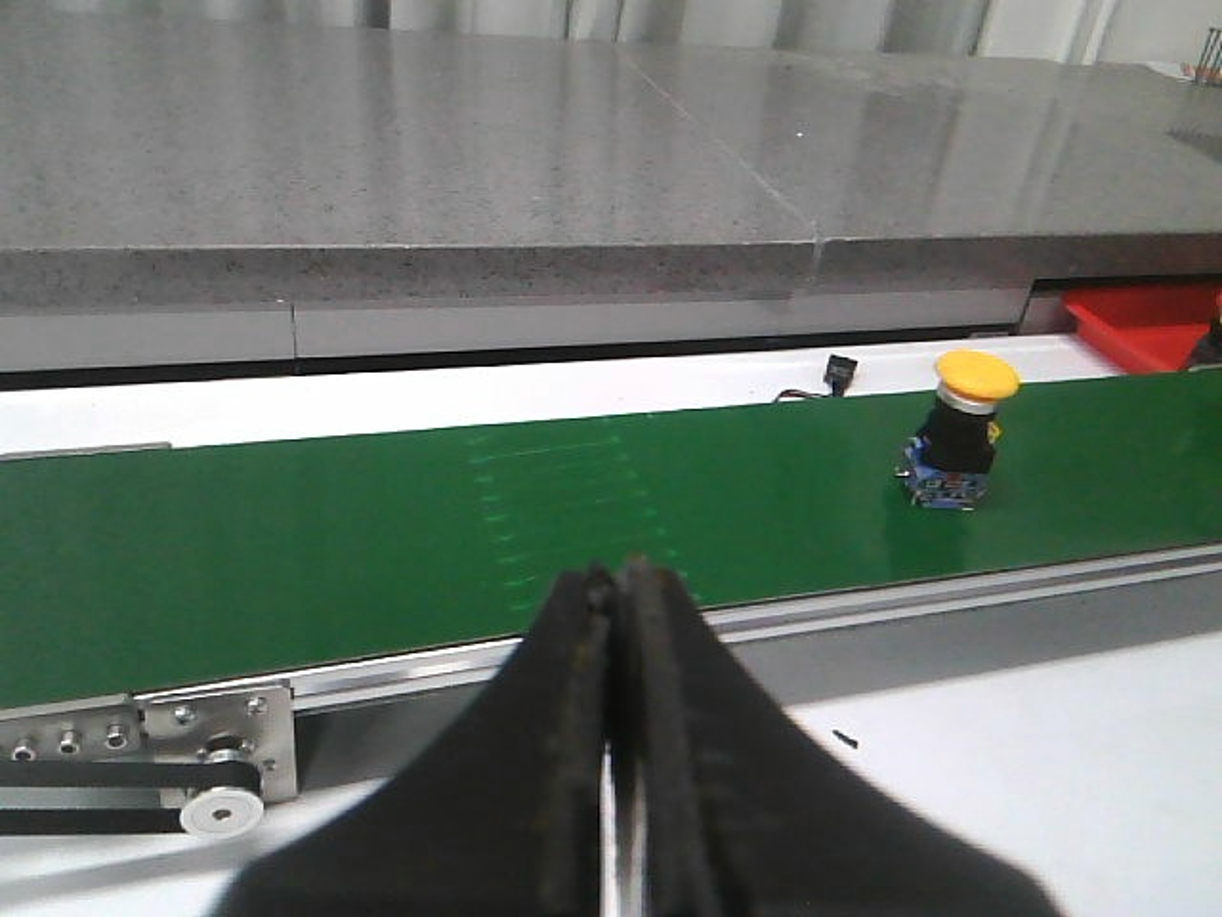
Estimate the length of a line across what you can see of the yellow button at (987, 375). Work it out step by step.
True size ≈ 3.9 cm
Opposite edges: (940, 375), (1016, 375)
Size in the image = 1016 - 940 = 76 px
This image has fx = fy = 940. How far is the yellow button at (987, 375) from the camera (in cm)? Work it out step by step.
Depth = focal length * true size / size in the image = 940 * 3.9 / 76 = 48.2 cm
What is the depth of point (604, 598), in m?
0.101
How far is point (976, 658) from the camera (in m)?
0.500
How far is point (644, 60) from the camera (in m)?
1.097
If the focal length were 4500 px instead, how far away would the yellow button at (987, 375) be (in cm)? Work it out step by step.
Depth = focal length * true size / size in the image = 4500 * 3.9 / 76 = 230.9 cm
